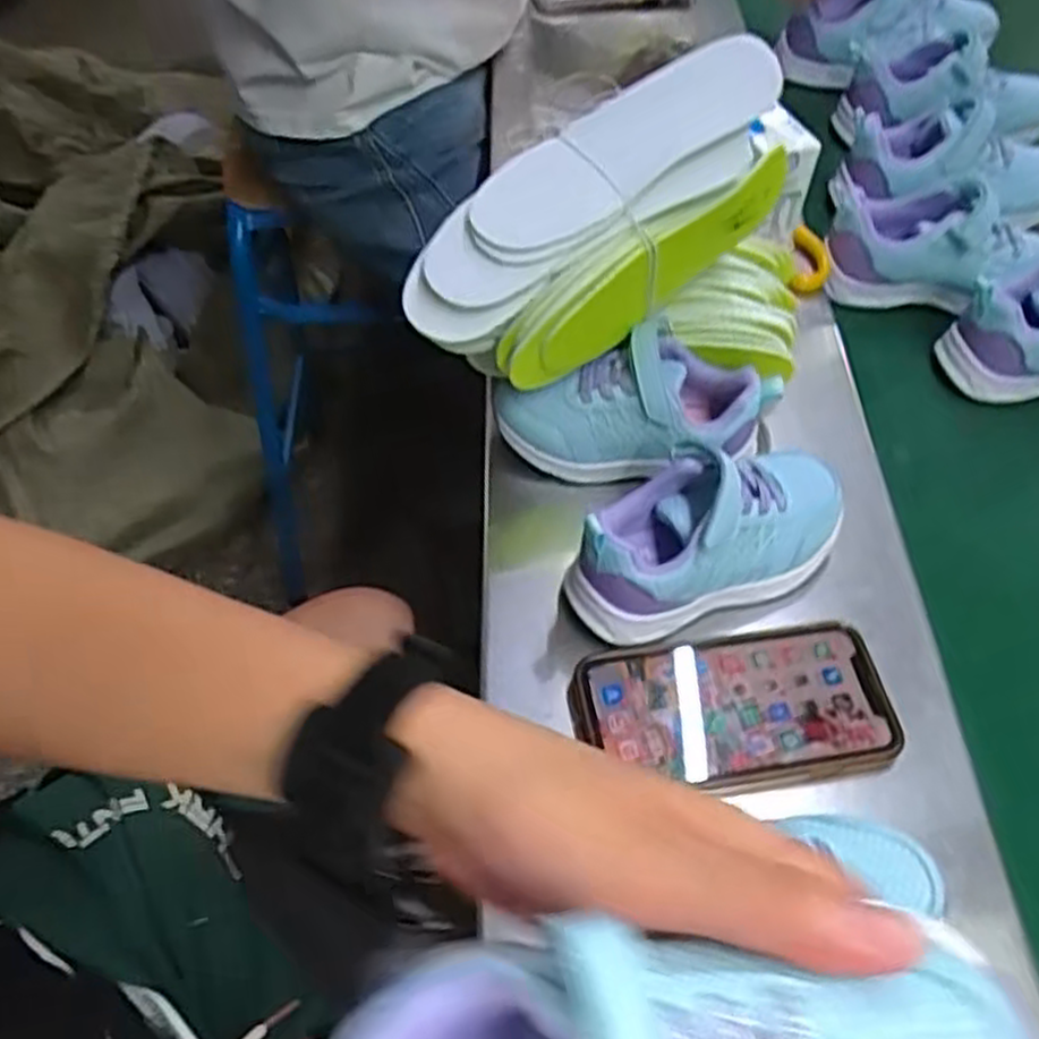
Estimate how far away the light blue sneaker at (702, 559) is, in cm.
45.9
